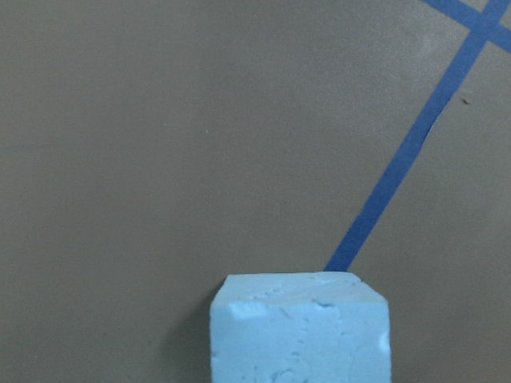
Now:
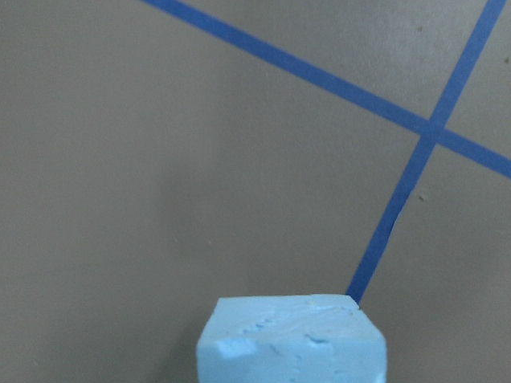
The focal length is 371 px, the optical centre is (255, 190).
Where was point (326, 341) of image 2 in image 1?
moved
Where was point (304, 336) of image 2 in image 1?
moved
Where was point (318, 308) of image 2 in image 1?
moved
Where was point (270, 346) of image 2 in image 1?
moved
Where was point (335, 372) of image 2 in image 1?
moved
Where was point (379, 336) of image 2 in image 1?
moved
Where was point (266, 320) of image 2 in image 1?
moved
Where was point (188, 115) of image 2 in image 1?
out of view
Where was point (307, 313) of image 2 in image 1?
moved
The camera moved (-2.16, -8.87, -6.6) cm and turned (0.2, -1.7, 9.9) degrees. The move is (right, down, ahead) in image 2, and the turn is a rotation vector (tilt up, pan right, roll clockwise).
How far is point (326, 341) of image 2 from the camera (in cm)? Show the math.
Match in image 1: it moved, so can't triangulate
Estimated depth ≈ 11.4 cm
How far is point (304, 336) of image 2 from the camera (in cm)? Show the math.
Match in image 1: it moved, so can't triangulate
Estimated depth ≈ 11.6 cm
